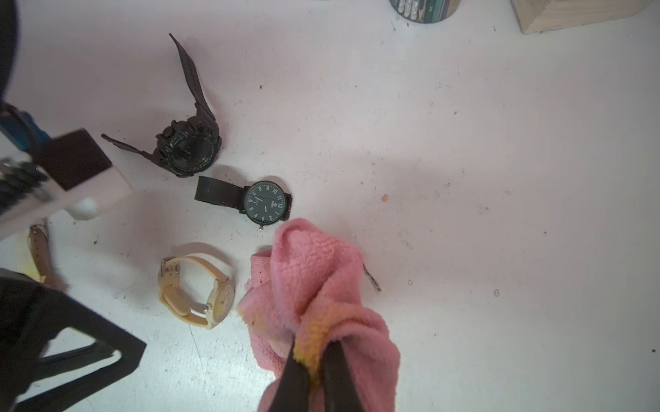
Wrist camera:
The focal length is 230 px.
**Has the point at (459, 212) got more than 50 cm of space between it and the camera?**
no

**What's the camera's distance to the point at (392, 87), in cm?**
approximately 25.0 cm

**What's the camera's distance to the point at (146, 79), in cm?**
approximately 26.0 cm

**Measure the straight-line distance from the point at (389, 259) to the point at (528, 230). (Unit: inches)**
approximately 5.3 in

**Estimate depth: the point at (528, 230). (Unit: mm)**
approximately 218 mm

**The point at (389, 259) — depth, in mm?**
approximately 216 mm

